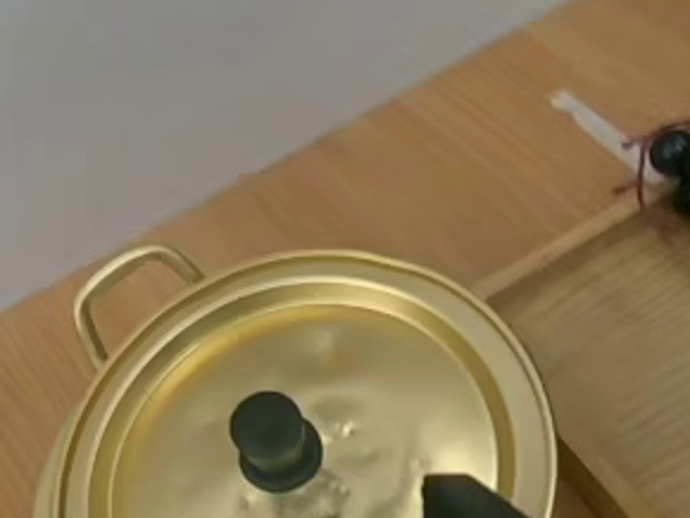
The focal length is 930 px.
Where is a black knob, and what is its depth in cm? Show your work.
Position in the image: (277, 443)
Edge pixels: (241, 402), (304, 483)
Size in pixels = √((304 − 241)² + (483 − 402)²) = 103 px
Real size ≈ 3.3 cm
Depth = focal length × real size / size in pixels = 930 × 3.3 / 103 = 29.8 cm
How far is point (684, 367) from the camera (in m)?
0.363
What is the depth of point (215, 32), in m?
0.426
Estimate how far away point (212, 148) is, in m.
0.474
